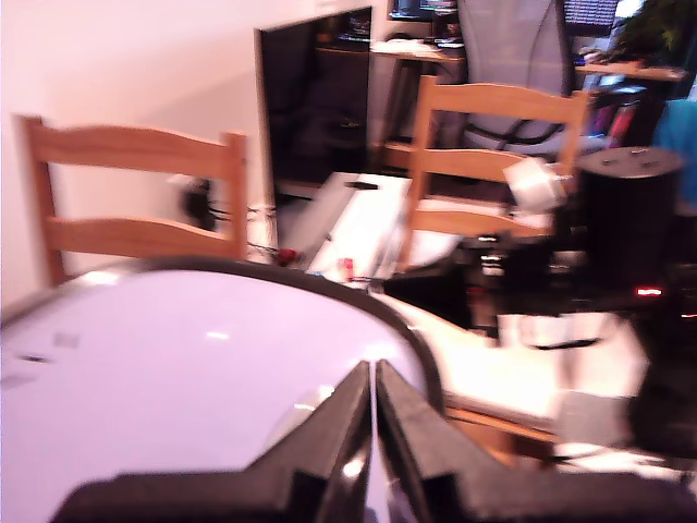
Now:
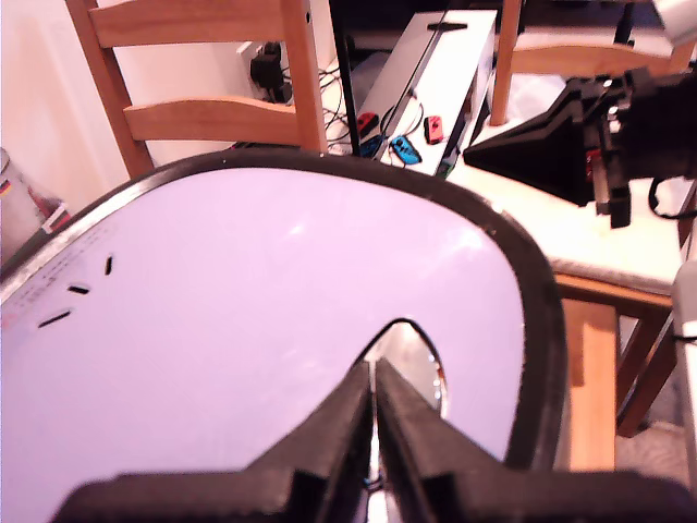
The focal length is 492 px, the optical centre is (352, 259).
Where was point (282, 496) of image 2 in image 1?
on the gripper
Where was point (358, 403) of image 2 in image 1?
on the gripper
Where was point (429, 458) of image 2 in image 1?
on the gripper
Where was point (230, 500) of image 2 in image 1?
on the gripper
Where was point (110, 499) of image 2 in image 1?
on the gripper
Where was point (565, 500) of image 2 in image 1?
on the gripper
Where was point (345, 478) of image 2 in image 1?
on the gripper
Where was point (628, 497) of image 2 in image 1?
on the gripper
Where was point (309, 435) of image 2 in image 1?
on the gripper
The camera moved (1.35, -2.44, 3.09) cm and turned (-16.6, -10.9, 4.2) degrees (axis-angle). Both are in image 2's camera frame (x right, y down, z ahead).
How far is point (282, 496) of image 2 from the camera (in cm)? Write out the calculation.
Match in image 1: it moves with the camera, so can't triangulate
Depth by eye ≈ 5.5 cm
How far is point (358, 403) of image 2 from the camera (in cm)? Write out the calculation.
Match in image 1: it moves with the camera, so can't triangulate
Depth by eye ≈ 10.5 cm
